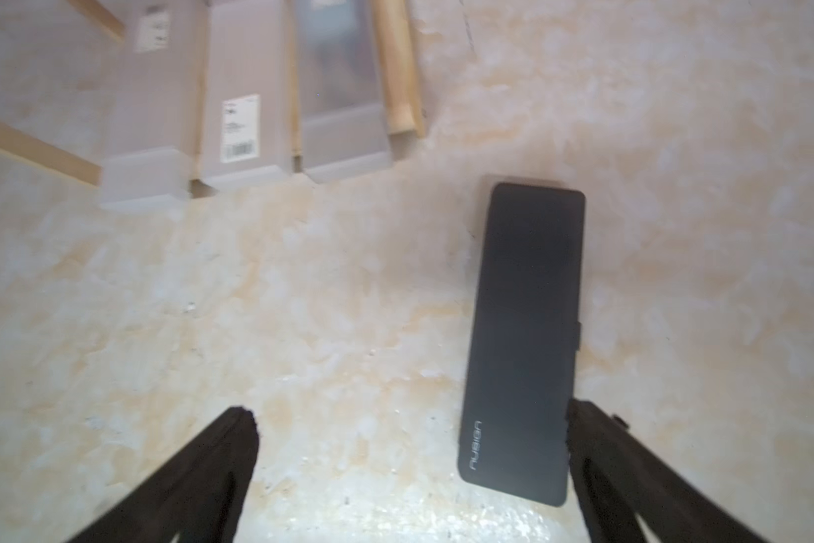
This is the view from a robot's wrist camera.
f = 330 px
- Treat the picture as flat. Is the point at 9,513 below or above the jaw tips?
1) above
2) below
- 2) below
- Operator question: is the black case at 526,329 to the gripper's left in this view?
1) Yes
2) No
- 2) No
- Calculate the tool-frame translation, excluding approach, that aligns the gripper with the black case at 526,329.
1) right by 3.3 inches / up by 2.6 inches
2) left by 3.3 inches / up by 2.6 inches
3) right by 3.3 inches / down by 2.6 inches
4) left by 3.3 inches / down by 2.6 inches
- 3) right by 3.3 inches / down by 2.6 inches
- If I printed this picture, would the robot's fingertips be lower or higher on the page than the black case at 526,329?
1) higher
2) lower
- 2) lower
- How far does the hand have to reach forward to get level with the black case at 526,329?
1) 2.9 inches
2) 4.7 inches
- 2) 4.7 inches
